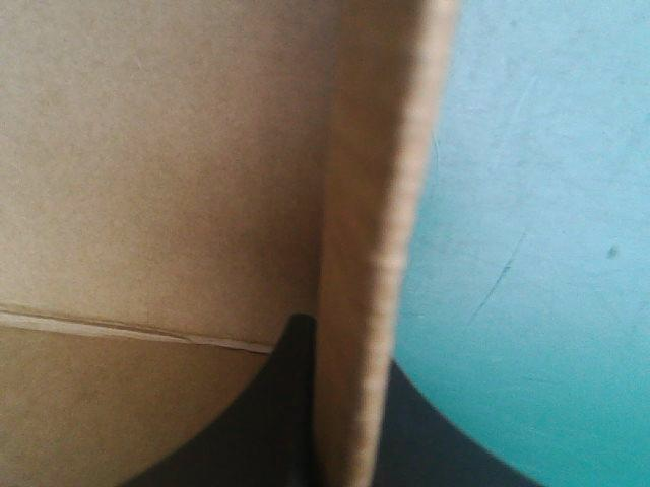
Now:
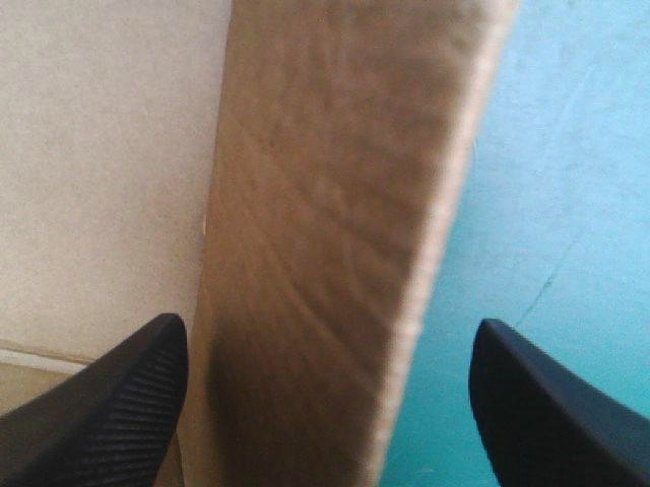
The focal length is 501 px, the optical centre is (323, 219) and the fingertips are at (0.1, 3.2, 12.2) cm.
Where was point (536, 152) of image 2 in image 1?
[490, 151]
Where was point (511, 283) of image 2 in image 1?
[474, 268]
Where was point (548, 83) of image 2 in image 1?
[498, 92]
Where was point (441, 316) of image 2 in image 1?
[413, 299]
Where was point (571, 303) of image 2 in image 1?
[527, 285]
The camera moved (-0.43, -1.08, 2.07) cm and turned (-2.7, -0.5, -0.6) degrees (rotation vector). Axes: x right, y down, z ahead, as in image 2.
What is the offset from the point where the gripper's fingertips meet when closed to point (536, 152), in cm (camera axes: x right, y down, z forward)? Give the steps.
In image 1: (490, 151)
Lens distortion: small
Without the rotation = (490, 151) rotated by (2.7, 0.5, 0.6) degrees = (497, 128)
Disparity in x = 497 - 536 = -39 px
Pixels from centre = 497 - 323 = 174 px
Depth = (focal length × move right - pixels from centre × move ahead) / disparity = (501 × (-0.43) - 174 × 2.07) / (-39) = (-215.43 - 360.18) / (-39) = -575.61 / (-39) = 14.8 cm
Right of the camera = (x - centre x) × depth / focal length = (536 - 323) × 14.8 / 501 = 6.3 cm
Down from the camera = (y - centre y) × depth / focal length = (152 - 219) × 14.8 / 501 = -2.0 cm
Offset = (right, down, depth) - fingertips = (6.3, -2.0, 14.8) - (0.1, 3.2, 12.2) = (6.2, -5.2, 2.6) cm
Between the fingers? no
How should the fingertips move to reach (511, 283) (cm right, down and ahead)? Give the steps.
In image 1: (474, 268)
Lens distortion: small
Without the rotation = (474, 268) rotated by (2.7, 0.5, 0.6) degrees = (478, 246)
Disparity in y = 246 - 283 = -37 px
Pixels from centre = 246 - 219 = 27 px
Depth = (focal length × move down - pixels from centre × move ahead) / disparity = (501 × (-1.08) - 27 × 2.07) / (-37) = (-541.08 - 55.89) / (-37) = -596.97 / (-37) = 16.1 cm
Right of the camera = (x - centre x) × depth / focal length = (511 - 323) × 16.1 / 501 = 6.0 cm
Down from the camera = (y - centre y) × depth / focal length = (283 - 219) × 16.1 / 501 = 2.1 cm
Offset = (right, down, depth) - fingertips = (6.0, 2.1, 16.1) - (0.1, 3.2, 12.2) = (5.9, -1.1, 3.9) cm
Between the fingers? no
